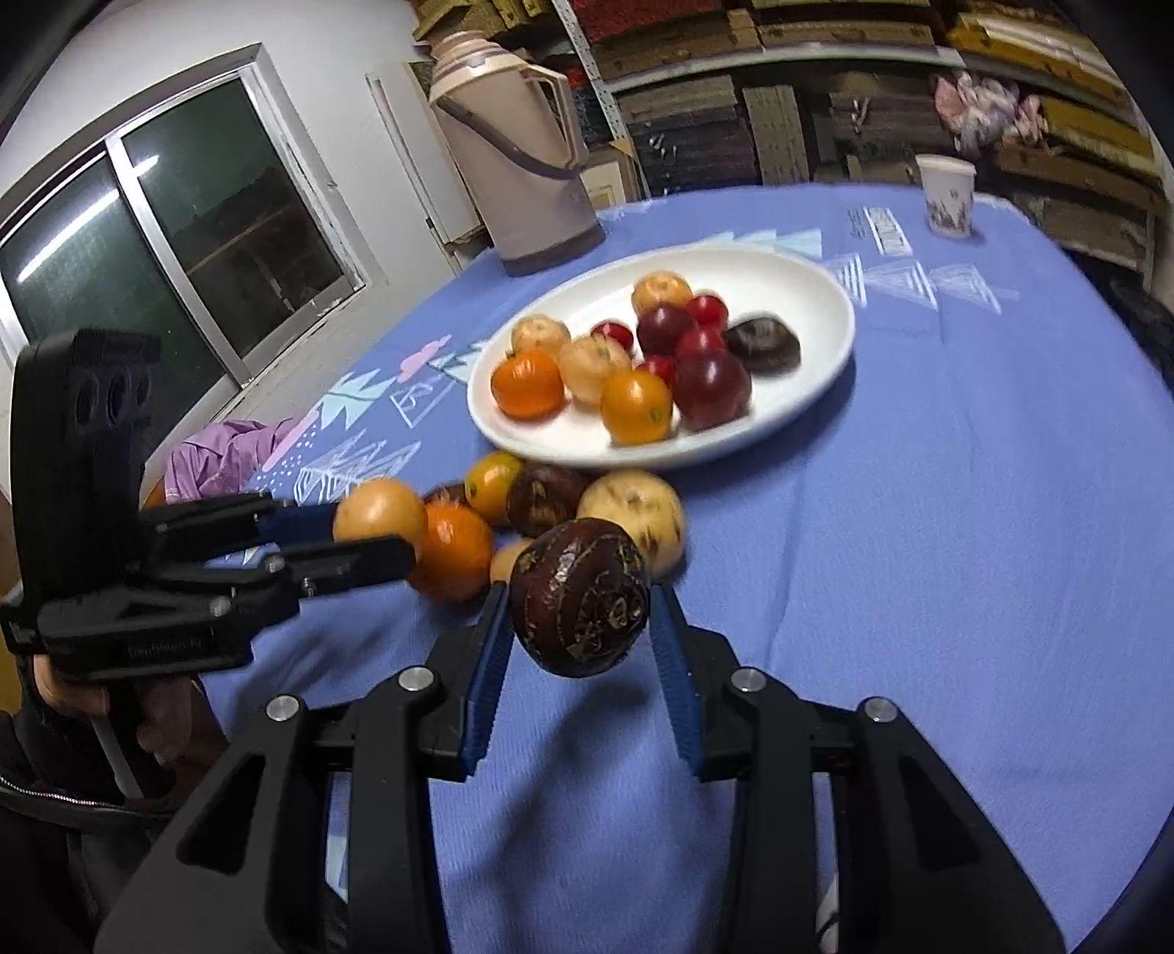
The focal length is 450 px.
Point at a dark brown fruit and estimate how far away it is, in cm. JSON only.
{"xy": [580, 595], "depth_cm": 10.7}
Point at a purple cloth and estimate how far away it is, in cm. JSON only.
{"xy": [221, 459], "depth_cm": 75.5}
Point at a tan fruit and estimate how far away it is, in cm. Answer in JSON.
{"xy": [378, 511], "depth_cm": 15.6}
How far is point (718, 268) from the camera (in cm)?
32.8
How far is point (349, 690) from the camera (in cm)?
19.3
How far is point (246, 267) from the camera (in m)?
1.041
